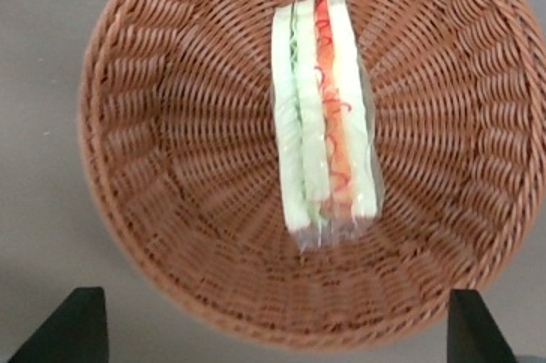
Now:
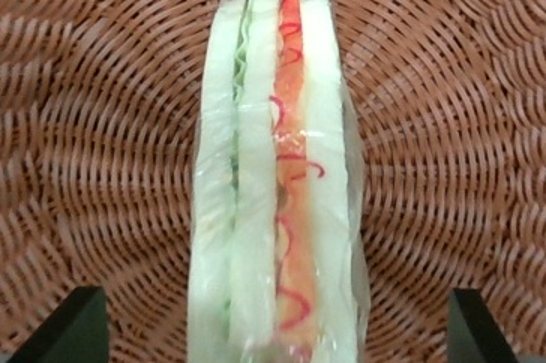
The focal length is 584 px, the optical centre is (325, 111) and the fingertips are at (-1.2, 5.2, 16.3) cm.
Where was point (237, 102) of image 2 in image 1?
[294, 72]
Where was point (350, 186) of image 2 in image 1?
[367, 115]
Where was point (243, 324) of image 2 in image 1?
[313, 190]
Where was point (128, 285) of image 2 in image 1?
[223, 203]
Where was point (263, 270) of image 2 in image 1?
[321, 162]
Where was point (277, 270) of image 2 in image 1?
[329, 162]
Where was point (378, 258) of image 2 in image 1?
[390, 172]
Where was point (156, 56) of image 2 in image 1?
[234, 47]
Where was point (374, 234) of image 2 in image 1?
[386, 156]
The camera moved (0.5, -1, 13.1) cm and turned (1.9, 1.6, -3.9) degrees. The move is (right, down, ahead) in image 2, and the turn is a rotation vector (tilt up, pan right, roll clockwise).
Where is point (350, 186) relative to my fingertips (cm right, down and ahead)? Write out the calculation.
Same point in image 1: (367, 115)
Lens distortion: small
Corrected for the turn = (367, 115) rotated by (-1.9, -1.6, 3.9) degrees = (350, 137)
Shift in y = 137 - 186 = -49 px
Pixels from centre = 137 - 111 = 26 px
Depth = (focal length · move down - pixels from centre · move ahead) / shift = (584 · (-1) - 26 · 13.1) / (-49) = (-584 - 340.6) / (-49) = -924.6 / (-49) = 18.9 cm
Right of the camera = (x - centre x) · depth / focal length = (350 - 325) · 18.9 / 584 = 0.8 cm
Down from the camera = (y - centre y) · depth / focal length = (186 - 111) · 18.9 / 584 = 2.4 cm
Offset = (right, down, depth) - fingertips = (0.8, 2.4, 18.9) - (-1.2, 5.2, 16.3) = (2.0, -2.8, 2.6) cm
Would the fingertips close on that exact spot? no
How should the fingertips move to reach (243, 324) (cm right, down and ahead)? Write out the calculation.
Same point in image 1: (313, 190)
Lens distortion: small
Corrected for the turn = (313, 190) rotated by (-1.9, -1.6, 3.9) degrees = (291, 208)
Shift in y = 208 - 324 = -116 px
Pixels from centre = 208 - 111 = 97 px
Depth = (focal length · move down - pixels from centre · move ahead) / shift = (584 · (-1) - 97 · 13.1) / (-116) = (-584 - 1270.7) / (-116) = -1854.7 / (-116) = 16.0 cm
Right of the camera = (x - centre x) · depth / focal length = (243 - 325) · 16.0 / 584 = -2.2 cm
Down from the camera = (y - centre y) · depth / focal length = (324 - 111) · 16.0 / 584 = 5.8 cm
Offset = (right, down, depth) - fingertips = (-2.2, 5.8, 16.0) - (-1.2, 5.2, 16.3) = (-1.0, 0.6, -0.3) cm
Would the fingertips close on that exact spot? yes
